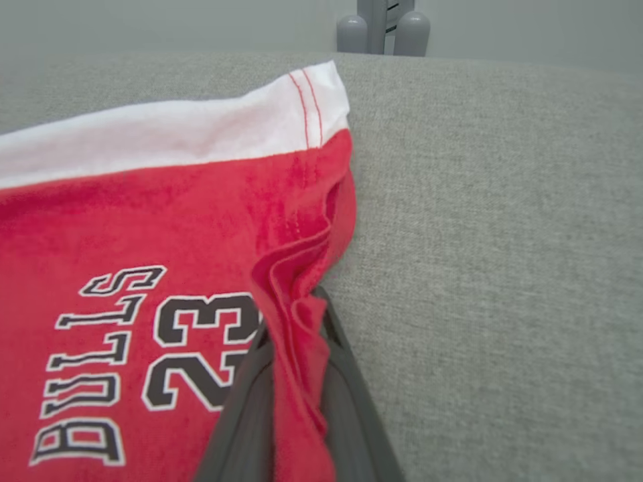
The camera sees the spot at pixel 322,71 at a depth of 132 mm.
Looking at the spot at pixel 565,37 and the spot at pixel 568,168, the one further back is the spot at pixel 565,37.
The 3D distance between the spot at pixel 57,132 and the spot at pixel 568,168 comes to 194 mm.
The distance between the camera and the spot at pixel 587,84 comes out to 167 mm.
